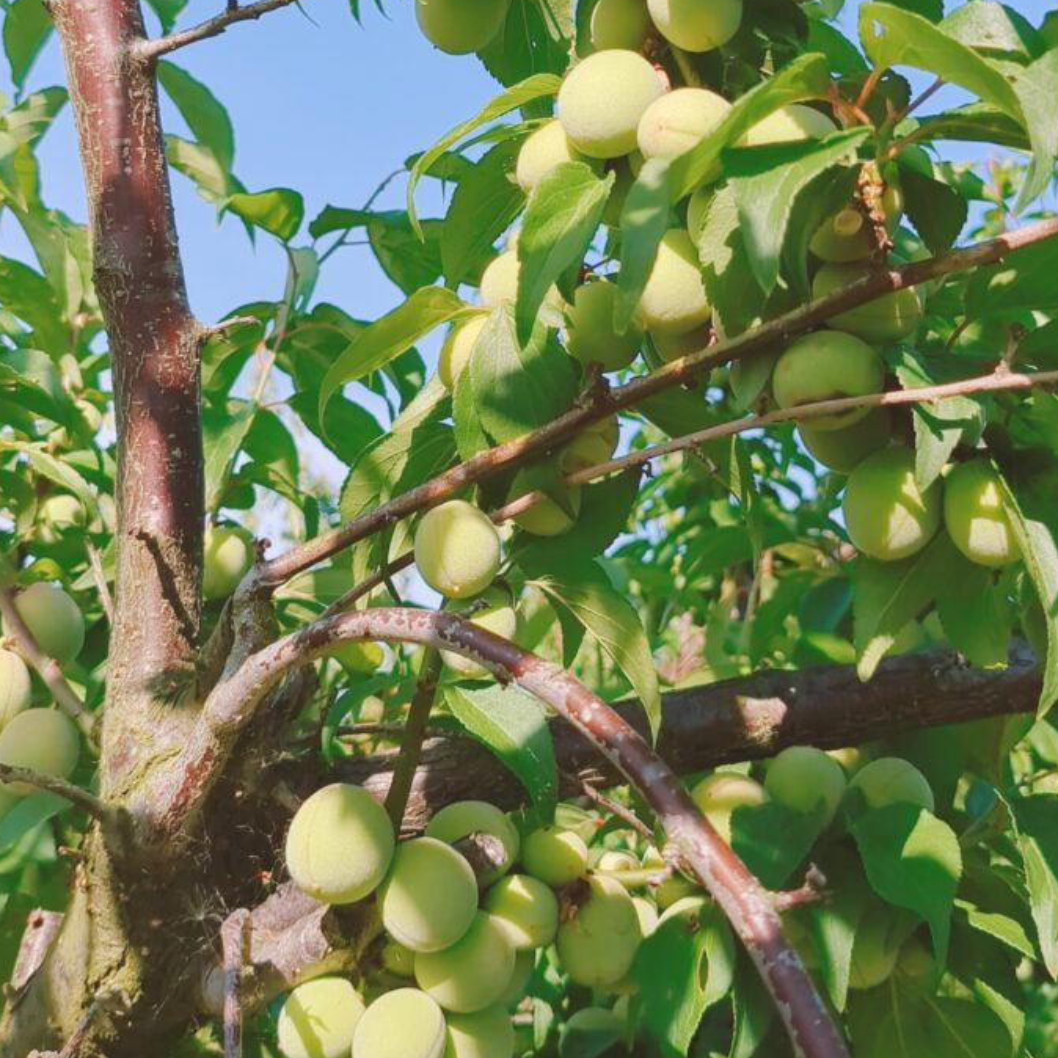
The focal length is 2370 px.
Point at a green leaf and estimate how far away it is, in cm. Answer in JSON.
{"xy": [509, 732], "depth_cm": 72.7}
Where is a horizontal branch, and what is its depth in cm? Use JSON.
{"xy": [255, 8], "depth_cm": 84.6}
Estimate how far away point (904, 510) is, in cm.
67.4
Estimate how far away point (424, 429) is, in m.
0.786
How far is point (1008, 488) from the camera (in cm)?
66.4
